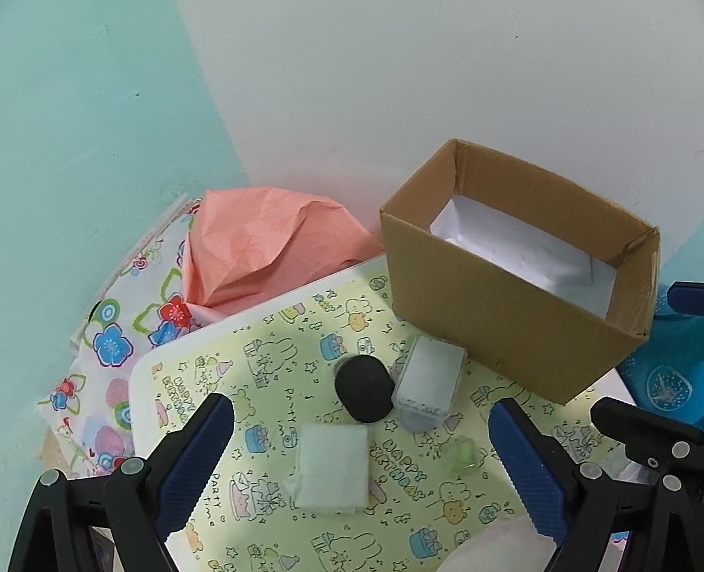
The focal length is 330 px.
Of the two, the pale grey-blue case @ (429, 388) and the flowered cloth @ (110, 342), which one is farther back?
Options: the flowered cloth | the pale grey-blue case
the flowered cloth
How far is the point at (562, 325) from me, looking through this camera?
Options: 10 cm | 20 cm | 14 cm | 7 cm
20 cm
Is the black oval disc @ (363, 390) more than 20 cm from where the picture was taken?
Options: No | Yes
Yes
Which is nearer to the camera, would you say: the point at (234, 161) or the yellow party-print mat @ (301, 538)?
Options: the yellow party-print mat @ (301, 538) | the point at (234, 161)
the yellow party-print mat @ (301, 538)
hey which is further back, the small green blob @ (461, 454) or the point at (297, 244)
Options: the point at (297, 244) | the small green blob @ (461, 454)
the point at (297, 244)
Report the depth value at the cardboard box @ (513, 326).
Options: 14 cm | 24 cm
24 cm
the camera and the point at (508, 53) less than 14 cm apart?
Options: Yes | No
No
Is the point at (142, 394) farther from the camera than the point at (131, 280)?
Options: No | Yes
No
